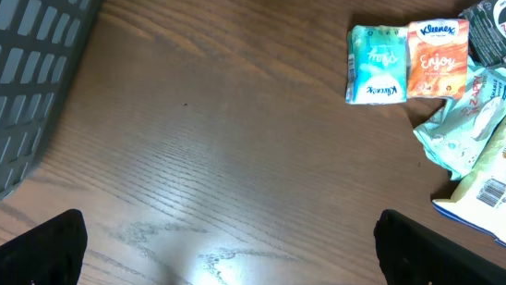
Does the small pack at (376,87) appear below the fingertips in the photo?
no

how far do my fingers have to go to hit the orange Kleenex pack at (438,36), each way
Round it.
right by 20 centimetres, up by 2 centimetres, forward by 22 centimetres

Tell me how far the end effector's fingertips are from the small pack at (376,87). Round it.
about 25 centimetres

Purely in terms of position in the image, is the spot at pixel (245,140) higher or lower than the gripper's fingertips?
higher

